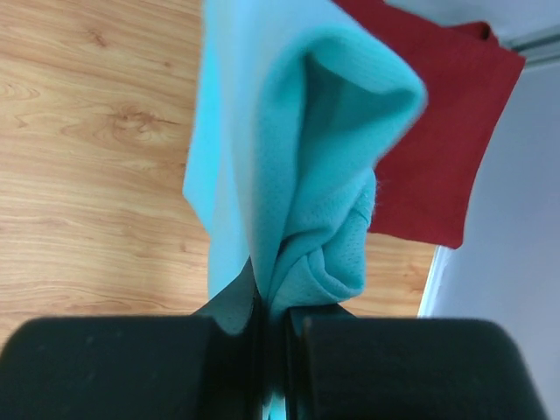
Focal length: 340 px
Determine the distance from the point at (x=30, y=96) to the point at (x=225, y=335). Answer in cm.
It comes to 32 cm.

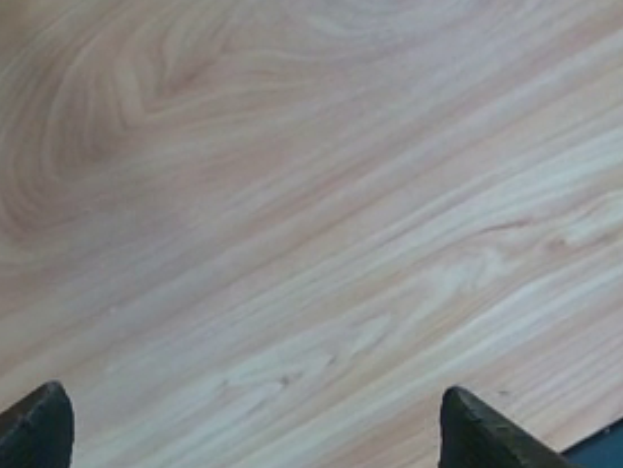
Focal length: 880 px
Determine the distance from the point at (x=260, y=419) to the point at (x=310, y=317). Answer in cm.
It comes to 4 cm.

